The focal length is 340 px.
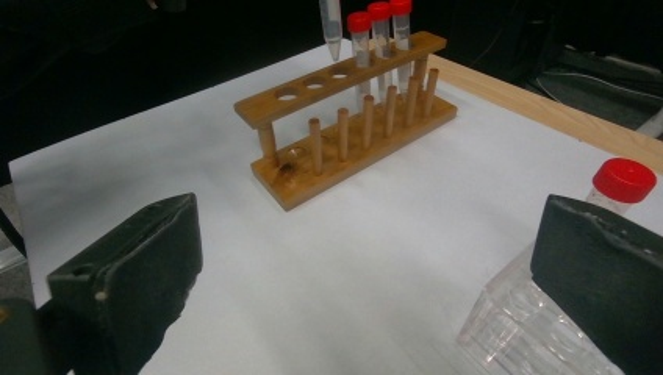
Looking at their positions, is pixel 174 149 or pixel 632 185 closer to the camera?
pixel 632 185

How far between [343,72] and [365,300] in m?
0.213

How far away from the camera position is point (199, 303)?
0.252m

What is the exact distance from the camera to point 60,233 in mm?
304

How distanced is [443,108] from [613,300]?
0.356m

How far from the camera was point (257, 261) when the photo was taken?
0.278m

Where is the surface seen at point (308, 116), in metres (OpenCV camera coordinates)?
(-0.027, -0.089, 0.424)

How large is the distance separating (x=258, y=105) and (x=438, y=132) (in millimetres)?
211

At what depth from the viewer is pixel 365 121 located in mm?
324

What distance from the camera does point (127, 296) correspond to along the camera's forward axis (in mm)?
60

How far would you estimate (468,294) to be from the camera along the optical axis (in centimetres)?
25.0

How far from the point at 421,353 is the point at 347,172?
17.4cm

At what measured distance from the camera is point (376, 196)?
32.3 centimetres

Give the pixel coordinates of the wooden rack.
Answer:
(355,117)

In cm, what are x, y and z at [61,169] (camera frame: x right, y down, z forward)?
(-29.4, -2.0, 36.9)

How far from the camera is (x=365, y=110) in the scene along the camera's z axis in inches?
12.40

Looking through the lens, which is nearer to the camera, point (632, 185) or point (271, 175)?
point (632, 185)

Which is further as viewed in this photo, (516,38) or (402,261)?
(516,38)
